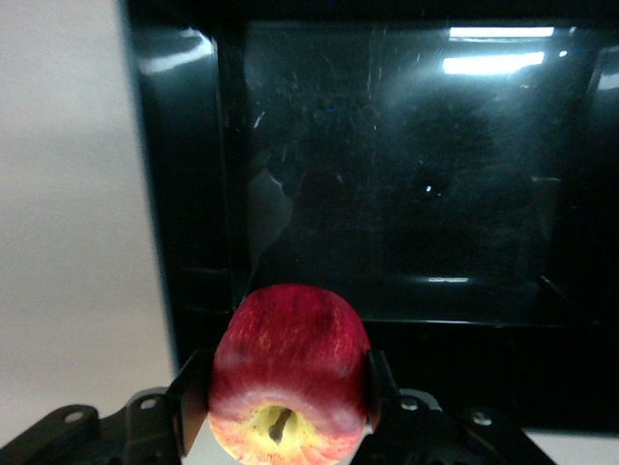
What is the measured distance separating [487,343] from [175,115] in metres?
0.274

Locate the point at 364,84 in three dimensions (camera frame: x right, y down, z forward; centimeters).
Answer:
(3.4, -10.1, 25.0)

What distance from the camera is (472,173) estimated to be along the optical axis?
0.265 m

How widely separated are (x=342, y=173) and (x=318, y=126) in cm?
3.8

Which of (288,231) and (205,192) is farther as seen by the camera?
(288,231)

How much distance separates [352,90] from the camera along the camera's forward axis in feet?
0.825

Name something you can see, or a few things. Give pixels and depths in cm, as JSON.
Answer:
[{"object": "apple", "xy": [290, 372], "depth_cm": 12.7}]

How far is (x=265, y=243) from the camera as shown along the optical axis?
0.973 ft

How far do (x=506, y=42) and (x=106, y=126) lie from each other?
0.279 m

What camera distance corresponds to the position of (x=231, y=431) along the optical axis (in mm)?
137

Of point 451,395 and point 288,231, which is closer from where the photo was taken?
point 451,395

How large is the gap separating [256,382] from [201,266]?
0.131 m

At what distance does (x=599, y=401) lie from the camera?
0.239 metres

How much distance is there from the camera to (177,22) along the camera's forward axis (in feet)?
0.637

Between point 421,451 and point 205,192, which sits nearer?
point 421,451

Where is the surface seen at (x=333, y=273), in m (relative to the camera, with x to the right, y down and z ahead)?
(0.017, 0.030, 0.302)

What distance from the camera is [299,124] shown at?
26.2cm

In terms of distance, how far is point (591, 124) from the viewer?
0.247m
